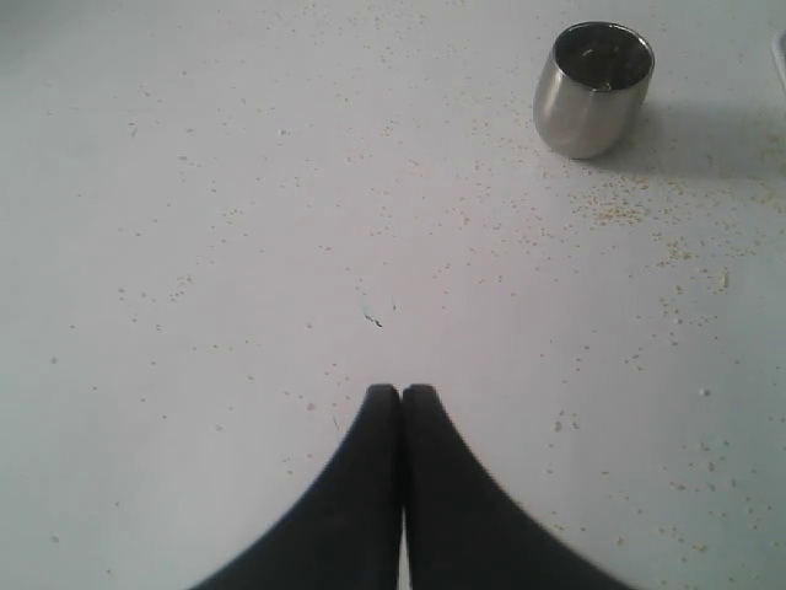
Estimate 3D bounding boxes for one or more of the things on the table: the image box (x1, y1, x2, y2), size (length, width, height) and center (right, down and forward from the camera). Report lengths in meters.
- stainless steel cup: [533, 22, 655, 159], [0.071, 0.067, 0.078], [0.140, -0.143, 0.432] m

